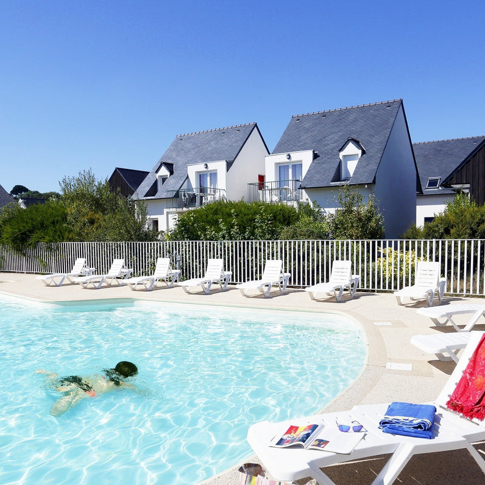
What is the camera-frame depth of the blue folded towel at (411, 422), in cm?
285.0
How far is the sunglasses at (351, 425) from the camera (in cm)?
285.7
